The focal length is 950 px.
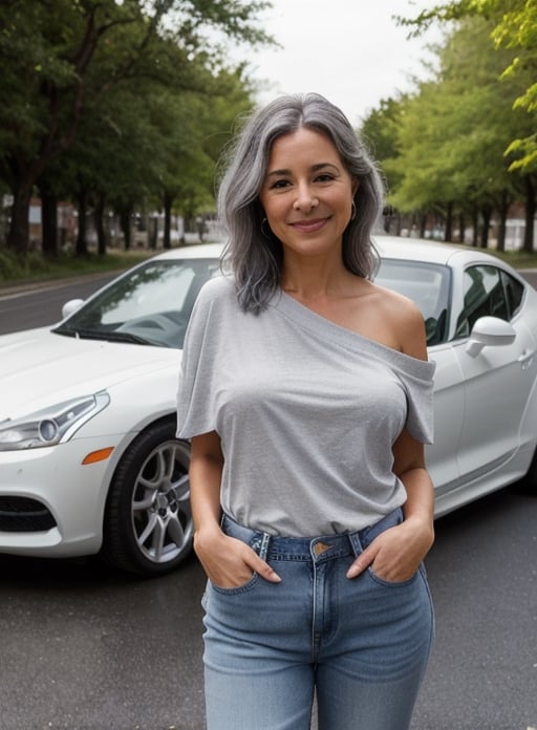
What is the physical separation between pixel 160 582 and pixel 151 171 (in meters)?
32.6

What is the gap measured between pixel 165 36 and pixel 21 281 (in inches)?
356

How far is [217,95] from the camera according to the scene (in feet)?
107

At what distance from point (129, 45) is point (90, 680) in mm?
29158

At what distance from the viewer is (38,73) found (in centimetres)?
2756

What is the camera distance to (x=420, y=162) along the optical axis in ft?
150

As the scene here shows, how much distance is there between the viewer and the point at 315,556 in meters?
1.80

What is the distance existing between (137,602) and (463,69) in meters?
36.2

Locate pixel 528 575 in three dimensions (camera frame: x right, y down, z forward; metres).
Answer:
(1.28, 1.03, 4.66)

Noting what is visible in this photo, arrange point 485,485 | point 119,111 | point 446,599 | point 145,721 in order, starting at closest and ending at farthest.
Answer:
point 145,721 → point 446,599 → point 485,485 → point 119,111

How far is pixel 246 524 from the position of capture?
1851 mm

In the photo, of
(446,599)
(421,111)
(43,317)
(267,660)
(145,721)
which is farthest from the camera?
(421,111)

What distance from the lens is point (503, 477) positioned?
5445mm

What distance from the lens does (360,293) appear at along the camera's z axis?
6.59ft

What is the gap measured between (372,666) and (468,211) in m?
65.0

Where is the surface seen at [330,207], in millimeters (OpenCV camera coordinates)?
(128, -323, 1938)

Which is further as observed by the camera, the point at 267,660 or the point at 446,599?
the point at 446,599

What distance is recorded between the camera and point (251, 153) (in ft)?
6.39

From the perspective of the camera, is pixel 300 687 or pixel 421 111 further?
pixel 421 111

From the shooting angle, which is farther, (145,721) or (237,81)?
(237,81)

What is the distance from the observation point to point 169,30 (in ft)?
96.3

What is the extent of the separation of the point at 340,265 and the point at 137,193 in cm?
3777

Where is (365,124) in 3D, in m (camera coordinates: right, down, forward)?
(7.98, -19.80, 78.00)
